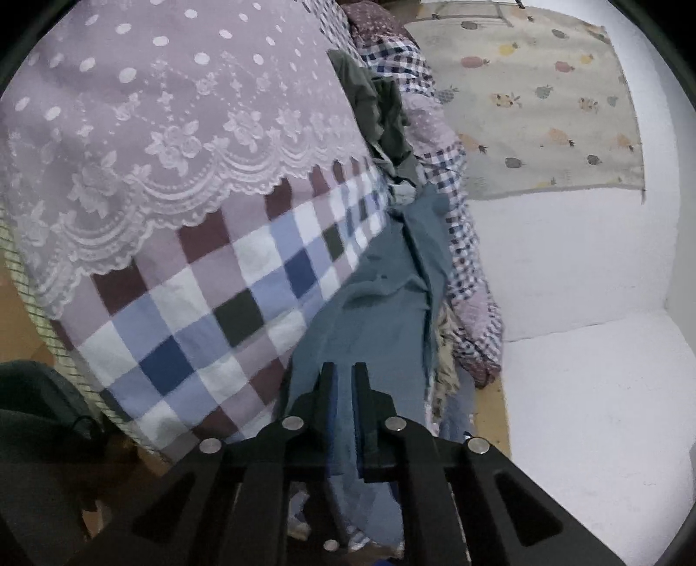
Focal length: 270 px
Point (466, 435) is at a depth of 0.985 meters.
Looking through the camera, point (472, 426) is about 1.095 meters away.
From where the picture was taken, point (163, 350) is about 0.100 meters away.
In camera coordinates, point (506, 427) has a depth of 1.167 meters.
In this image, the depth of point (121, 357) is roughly 0.084 meters.
